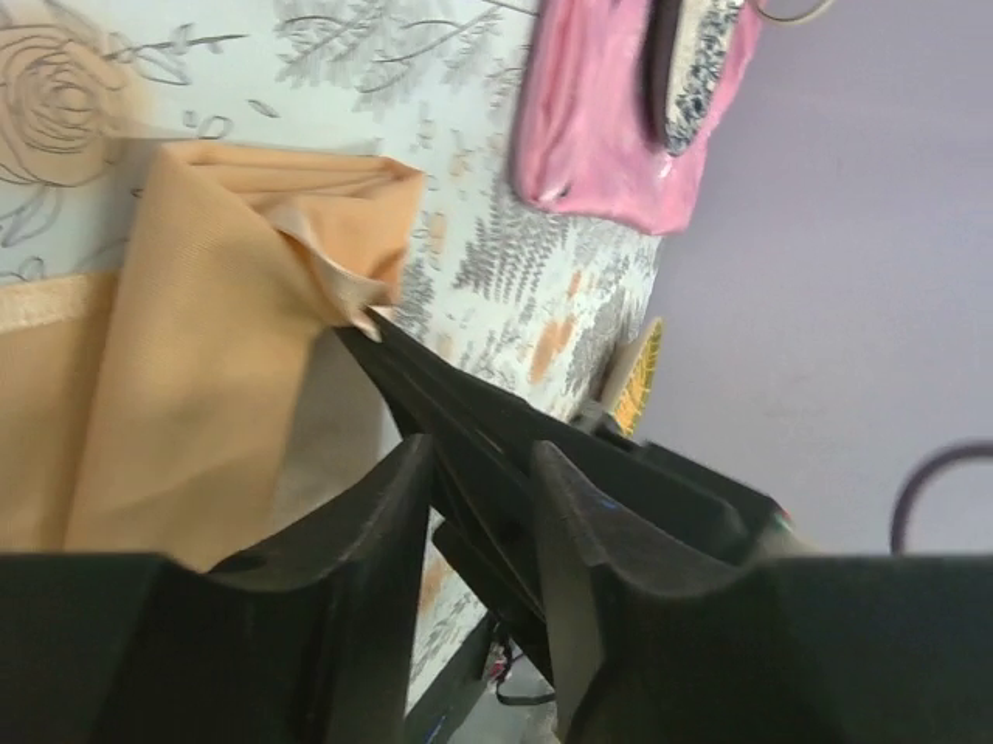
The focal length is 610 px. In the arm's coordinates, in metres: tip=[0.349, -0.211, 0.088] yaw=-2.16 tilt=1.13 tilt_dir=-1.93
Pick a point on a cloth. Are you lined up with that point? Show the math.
Cloth: at (149, 391)
Where the gripper would land if lowered vertically: (295, 386)
Gap right in the picture ~ -0.039 m
Gap up in the picture ~ 0.027 m
Picture right, in the arm's axes = (cos(yaw), sin(yaw)) = (cos(-2.16), sin(-2.16)) = (-0.556, -0.831)
Picture up, in the arm's axes = (-sin(yaw), cos(yaw)) = (0.831, -0.556)
Move = gap right * picture right + gap up * picture up = -0.039 * (-0.556, -0.831) + 0.027 * (0.831, -0.556) = (0.044, 0.017) m
Target = tip + move = (0.349, -0.211) + (0.044, 0.017) = (0.393, -0.194) m
Length of the move = sqrt(0.044**2 + 0.017**2) = 0.047 m
Lined up (within 0.02 m)? 0.047 >= 0.02, so no
